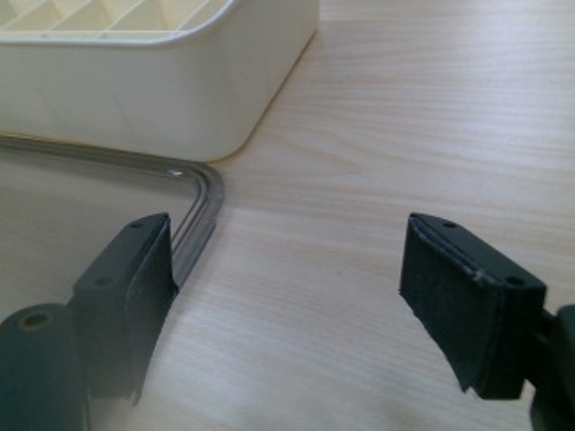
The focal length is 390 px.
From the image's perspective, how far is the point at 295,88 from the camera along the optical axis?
0.261m

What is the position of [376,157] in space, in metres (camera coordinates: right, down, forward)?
(0.046, -0.031, 0.210)

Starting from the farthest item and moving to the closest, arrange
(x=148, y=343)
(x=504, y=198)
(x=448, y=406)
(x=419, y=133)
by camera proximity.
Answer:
1. (x=419, y=133)
2. (x=504, y=198)
3. (x=448, y=406)
4. (x=148, y=343)

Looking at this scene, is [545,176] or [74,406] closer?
[74,406]

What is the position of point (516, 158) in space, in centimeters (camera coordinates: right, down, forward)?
(11.0, -2.7, 19.8)

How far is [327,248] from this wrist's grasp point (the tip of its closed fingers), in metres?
0.066

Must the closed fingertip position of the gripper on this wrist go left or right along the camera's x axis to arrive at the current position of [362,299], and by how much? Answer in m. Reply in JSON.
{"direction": "right", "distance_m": 0.030}

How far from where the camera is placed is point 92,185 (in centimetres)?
22.2

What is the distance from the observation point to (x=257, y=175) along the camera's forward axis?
212 millimetres

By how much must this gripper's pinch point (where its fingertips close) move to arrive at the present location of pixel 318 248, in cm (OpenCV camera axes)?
(1.5, 0.8, 6.3)

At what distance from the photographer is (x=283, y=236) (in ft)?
0.599

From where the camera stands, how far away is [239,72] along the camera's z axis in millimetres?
197

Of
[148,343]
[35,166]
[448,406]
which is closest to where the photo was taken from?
[148,343]

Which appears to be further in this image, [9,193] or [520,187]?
[9,193]

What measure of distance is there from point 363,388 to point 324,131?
0.142 m

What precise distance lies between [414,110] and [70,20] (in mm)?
256

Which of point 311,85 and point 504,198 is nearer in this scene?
point 504,198

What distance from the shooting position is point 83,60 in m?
0.180

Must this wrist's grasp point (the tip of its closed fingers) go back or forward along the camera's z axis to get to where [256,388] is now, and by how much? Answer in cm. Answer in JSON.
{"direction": "forward", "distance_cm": 2.6}

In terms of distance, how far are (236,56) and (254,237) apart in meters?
0.089

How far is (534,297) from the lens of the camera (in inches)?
2.76

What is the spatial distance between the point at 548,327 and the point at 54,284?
0.190 meters

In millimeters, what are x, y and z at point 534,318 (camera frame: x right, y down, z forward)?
(43, 18, 72)

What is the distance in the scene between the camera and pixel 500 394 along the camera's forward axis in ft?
0.251

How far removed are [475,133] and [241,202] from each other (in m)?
0.127

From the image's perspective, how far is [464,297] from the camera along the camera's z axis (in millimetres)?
79

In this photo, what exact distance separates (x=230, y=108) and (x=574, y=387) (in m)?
0.178
